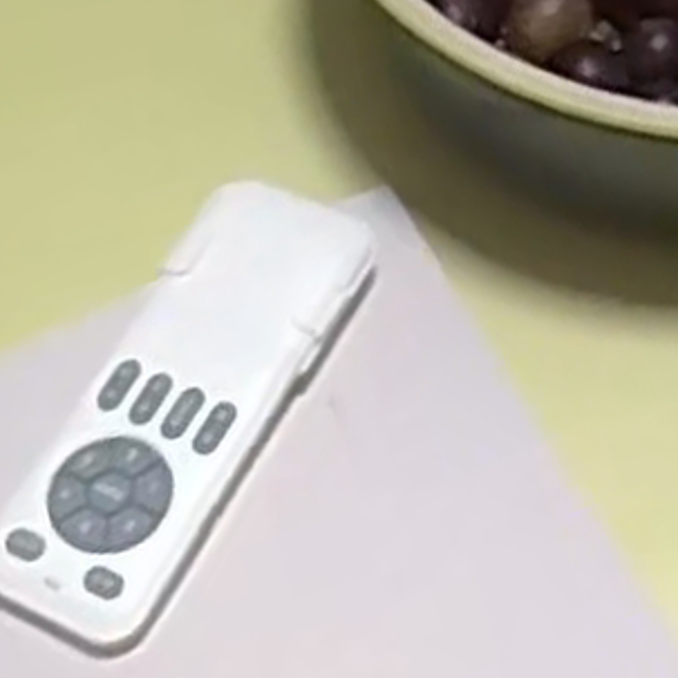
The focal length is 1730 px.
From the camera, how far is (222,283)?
0.451 meters

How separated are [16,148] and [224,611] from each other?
0.162 m

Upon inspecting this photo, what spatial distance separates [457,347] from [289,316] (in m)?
0.044

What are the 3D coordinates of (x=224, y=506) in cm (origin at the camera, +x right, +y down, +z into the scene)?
(-2.7, 4.0, 43.0)

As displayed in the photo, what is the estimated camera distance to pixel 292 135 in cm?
49.9

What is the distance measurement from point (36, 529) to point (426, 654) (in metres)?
0.096

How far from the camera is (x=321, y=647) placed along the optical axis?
1.360 feet

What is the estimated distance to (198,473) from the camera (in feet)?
1.399

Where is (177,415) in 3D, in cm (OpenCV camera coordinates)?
(-3.9, 1.8, 43.3)

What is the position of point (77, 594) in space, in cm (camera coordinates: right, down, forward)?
(-6.0, 5.8, 41.4)

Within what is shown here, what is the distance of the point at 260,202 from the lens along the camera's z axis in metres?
0.465

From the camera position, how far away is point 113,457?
0.429 m

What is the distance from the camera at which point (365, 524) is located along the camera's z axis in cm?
42.8

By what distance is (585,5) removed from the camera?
1.588 feet

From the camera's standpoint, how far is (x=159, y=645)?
16.27 inches

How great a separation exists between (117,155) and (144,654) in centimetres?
15.5

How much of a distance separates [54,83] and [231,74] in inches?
2.08
